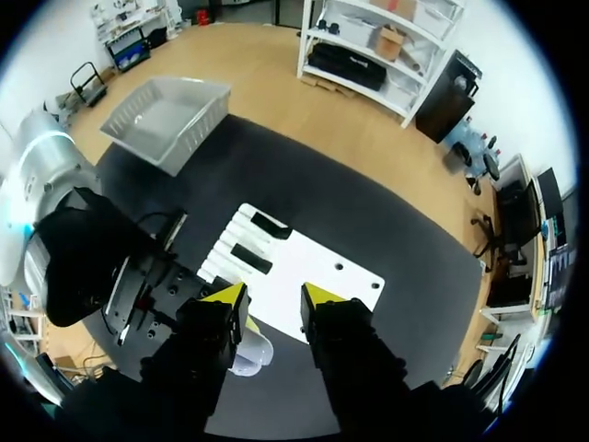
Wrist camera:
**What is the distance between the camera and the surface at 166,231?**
about 11.9cm

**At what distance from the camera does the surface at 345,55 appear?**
about 128.5cm

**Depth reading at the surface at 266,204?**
about 35.0cm

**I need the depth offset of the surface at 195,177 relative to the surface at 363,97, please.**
about -117.9cm

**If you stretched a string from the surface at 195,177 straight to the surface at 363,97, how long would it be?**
about 187.8cm

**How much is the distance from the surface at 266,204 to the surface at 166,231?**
about 23.9cm

